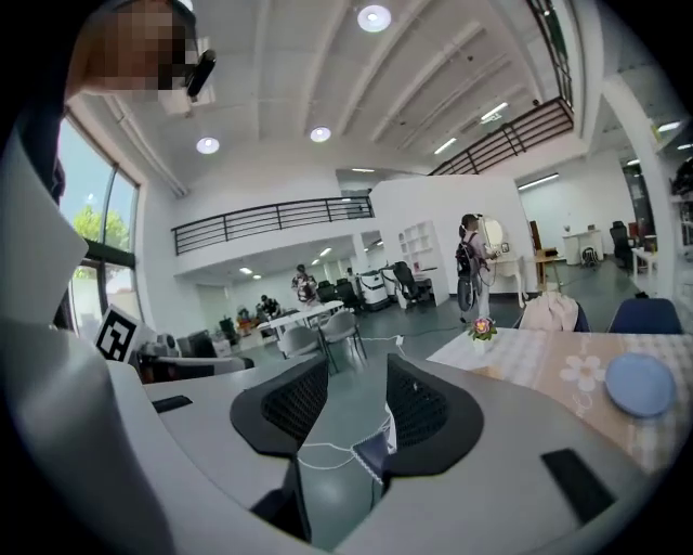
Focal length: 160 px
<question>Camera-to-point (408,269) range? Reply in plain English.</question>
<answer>The distance from the camera to point (408,269) comes out to 3.06 m.</answer>
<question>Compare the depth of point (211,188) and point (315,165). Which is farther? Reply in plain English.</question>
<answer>Between point (211,188) and point (315,165), the more distant from the lens is point (315,165).</answer>
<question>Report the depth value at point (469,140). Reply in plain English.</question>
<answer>The range from the camera to point (469,140) is 4.70 m.</answer>
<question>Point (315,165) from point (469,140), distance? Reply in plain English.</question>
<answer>Taking depth into account, point (315,165) and point (469,140) are 6.38 m apart.</answer>
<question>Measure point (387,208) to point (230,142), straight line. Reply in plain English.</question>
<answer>The estimated distance from point (230,142) to point (387,208) is 5.35 m.</answer>
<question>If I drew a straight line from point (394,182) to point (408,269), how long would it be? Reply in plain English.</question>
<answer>The 3D distance between point (394,182) and point (408,269) comes to 2.63 m.</answer>
